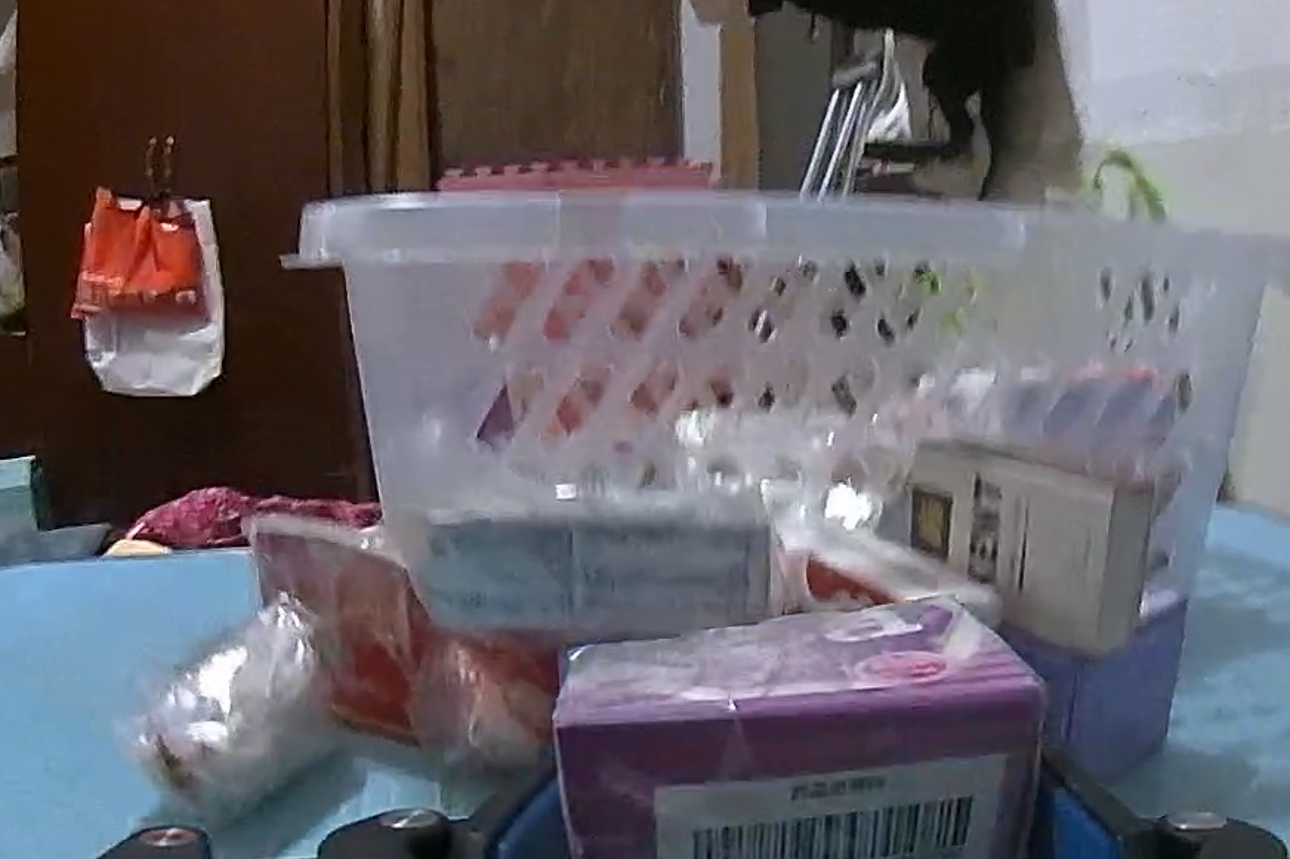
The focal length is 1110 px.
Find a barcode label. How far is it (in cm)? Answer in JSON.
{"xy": [795, 846], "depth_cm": 13.2}
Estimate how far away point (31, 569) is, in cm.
36.2
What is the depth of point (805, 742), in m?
0.132
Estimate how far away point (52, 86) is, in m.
1.902
